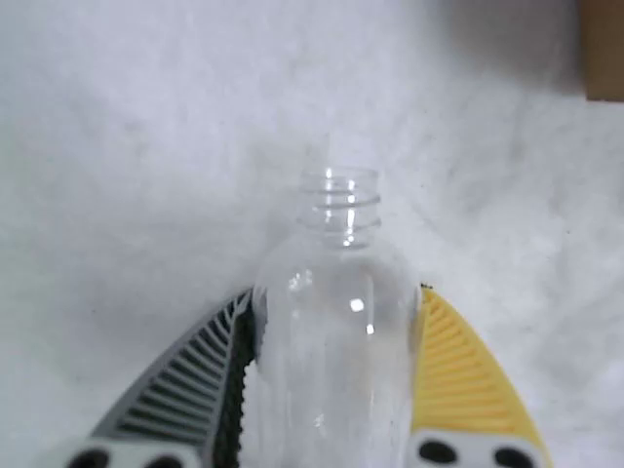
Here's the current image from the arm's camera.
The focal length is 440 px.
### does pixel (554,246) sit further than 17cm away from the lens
No.

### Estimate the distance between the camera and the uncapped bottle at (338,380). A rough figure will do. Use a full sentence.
The camera is separated from the uncapped bottle at (338,380) by 14cm.

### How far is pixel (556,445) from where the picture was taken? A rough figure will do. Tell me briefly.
Measured from the camera, pixel (556,445) is 15cm away.

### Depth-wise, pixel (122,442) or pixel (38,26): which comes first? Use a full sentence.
Measured from the camera, the closer of pixel (122,442) and pixel (38,26) is pixel (122,442).

